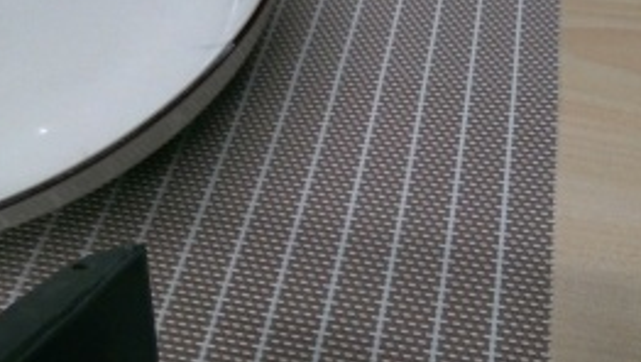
far object the plate near (28, 52) vs the placemat near (382, 177)	The plate.
further back: the surface at (534, 23) or the surface at (50, 1)	The surface at (50, 1).
nearer of the surface at (297, 292) and the surface at (199, 121)	The surface at (297, 292).
